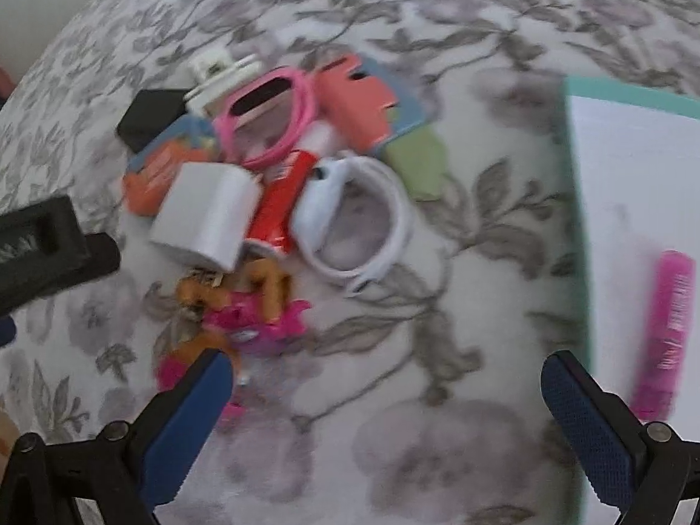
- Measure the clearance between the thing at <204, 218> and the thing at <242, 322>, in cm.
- 0.9 centimetres.
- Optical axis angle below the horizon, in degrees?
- 67 degrees.
